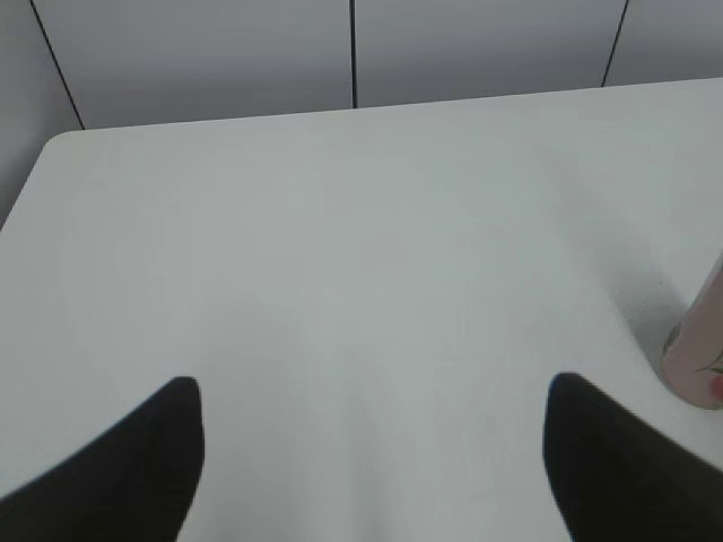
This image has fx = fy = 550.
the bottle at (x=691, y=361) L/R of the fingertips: Right
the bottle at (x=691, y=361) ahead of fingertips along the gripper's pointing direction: 24.3 cm
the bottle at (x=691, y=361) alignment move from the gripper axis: Right by 22.8 cm, down by 13.8 cm
